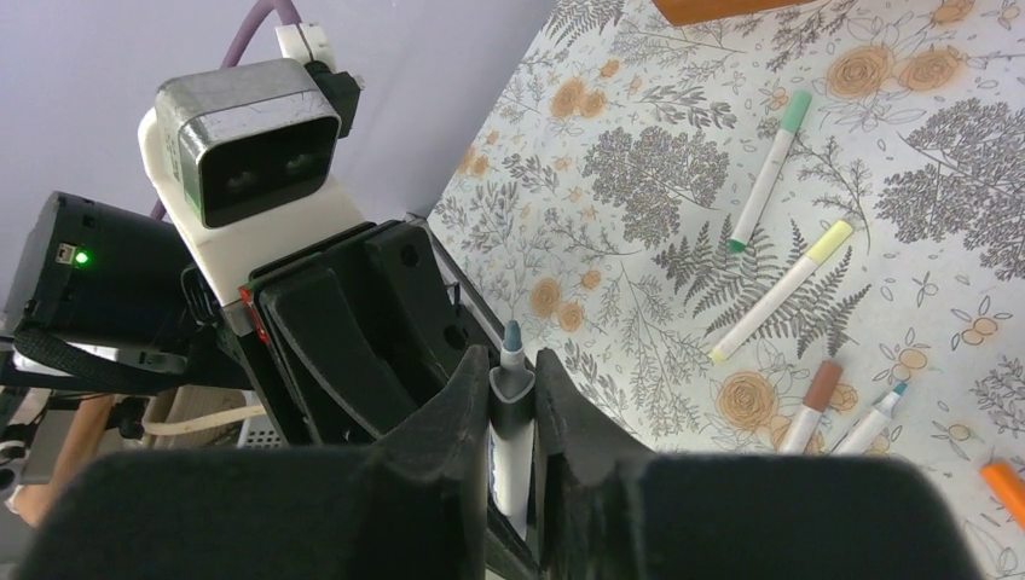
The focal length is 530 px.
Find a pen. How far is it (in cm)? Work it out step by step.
Location: (816, 254)
Opposite edges: (713, 359), (848, 224)
Span in the image = sqrt((848 - 713)^2 + (359 - 224)^2) = 191 px
Real span: about 12.3 cm
Distance = focal length * real span / span in the image = 530 * 12.3 / 191 = 34.1 cm
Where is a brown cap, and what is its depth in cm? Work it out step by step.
Location: (827, 377)
Opposite edges: (813, 407), (834, 362)
Span in the image = sqrt((834 - 813)^2 + (407 - 362)^2) = 50 px
Real span: about 3.1 cm
Distance = focal length * real span / span in the image = 530 * 3.1 / 50 = 32.9 cm
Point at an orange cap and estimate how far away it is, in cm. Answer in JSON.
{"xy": [997, 474], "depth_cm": 25.5}
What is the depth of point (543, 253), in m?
0.531
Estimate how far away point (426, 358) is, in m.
0.180
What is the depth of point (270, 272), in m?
0.168
